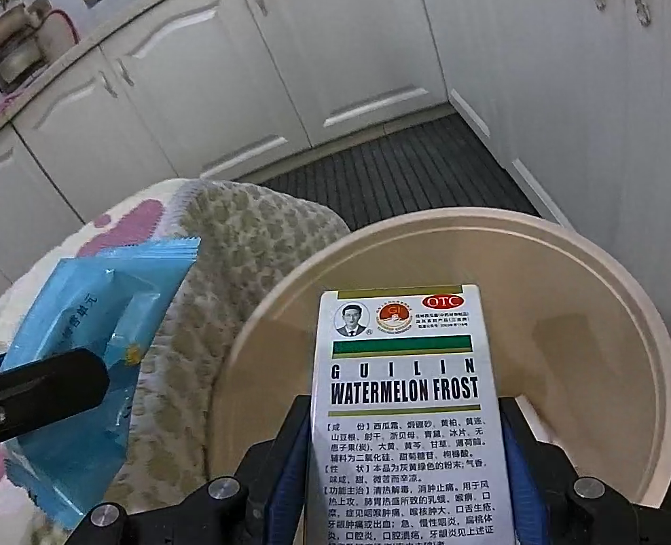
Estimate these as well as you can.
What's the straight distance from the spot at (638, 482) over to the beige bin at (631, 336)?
Approx. 8.5 cm.
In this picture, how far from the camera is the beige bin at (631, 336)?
Approx. 19.0 cm.
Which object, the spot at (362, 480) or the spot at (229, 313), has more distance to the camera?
The spot at (229, 313).
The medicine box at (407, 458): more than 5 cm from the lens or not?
Yes.
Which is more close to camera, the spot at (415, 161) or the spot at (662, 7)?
The spot at (662, 7).
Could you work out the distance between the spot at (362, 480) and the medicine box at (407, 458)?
Approx. 1.3 cm.
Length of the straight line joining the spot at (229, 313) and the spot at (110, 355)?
Approx. 17.4 cm.
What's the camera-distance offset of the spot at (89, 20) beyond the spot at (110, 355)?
Approx. 121.7 cm.
